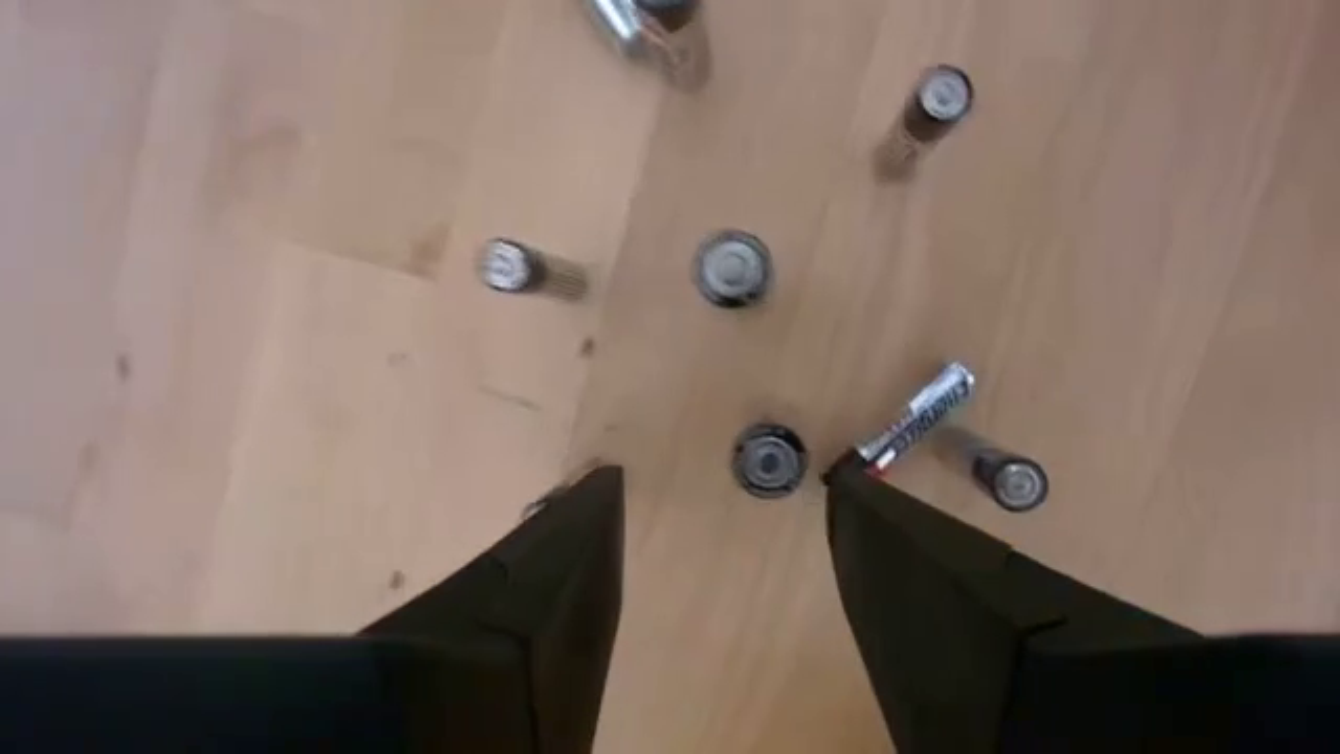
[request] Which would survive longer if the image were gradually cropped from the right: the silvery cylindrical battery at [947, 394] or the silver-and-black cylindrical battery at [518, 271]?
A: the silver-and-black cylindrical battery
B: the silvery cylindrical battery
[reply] A: the silver-and-black cylindrical battery
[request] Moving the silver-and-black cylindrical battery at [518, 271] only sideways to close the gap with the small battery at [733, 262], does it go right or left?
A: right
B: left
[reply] A: right
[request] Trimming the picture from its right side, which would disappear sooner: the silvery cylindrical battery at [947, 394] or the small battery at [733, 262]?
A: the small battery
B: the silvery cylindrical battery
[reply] B: the silvery cylindrical battery
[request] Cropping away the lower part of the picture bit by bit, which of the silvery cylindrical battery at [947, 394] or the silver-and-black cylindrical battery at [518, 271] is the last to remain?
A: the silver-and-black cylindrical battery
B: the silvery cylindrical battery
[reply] A: the silver-and-black cylindrical battery
